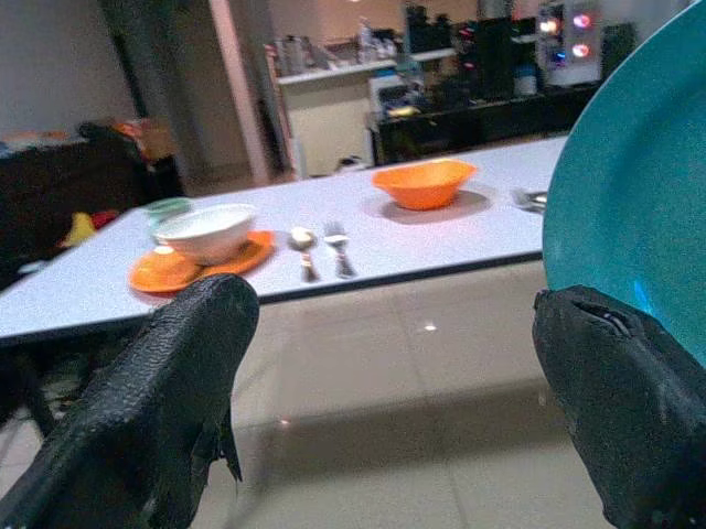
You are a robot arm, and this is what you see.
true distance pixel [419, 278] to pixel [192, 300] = 47 centimeters
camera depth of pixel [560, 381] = 9 centimeters
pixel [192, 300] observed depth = 8 centimeters
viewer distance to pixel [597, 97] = 17 centimeters
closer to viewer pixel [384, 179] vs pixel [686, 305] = pixel [686, 305]
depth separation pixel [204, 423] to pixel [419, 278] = 47 centimeters
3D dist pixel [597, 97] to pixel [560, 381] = 13 centimeters
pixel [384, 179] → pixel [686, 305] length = 70 centimeters
